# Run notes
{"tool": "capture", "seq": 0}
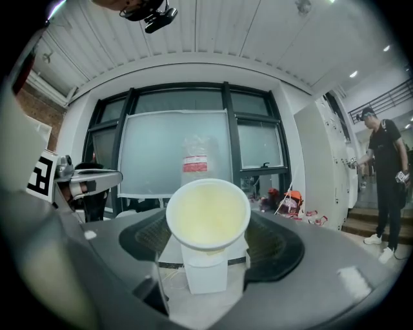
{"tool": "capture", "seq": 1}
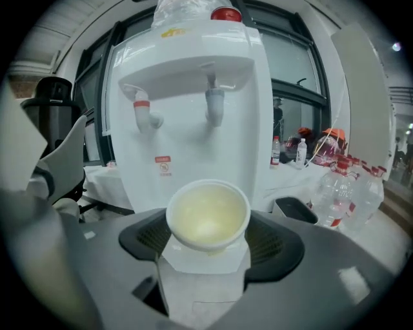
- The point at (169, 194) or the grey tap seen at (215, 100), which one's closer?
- the grey tap seen at (215, 100)
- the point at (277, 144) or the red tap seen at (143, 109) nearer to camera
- the red tap seen at (143, 109)
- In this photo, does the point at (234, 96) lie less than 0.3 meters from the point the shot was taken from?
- yes
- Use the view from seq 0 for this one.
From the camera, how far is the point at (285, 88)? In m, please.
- 1.19 meters
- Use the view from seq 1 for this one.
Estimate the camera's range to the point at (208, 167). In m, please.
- 0.19 meters
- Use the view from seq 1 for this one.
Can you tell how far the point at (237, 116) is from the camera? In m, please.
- 0.16 meters
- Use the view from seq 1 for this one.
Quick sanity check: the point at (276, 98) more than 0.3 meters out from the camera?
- yes
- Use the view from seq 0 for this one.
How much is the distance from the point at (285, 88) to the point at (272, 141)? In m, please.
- 1.04 meters
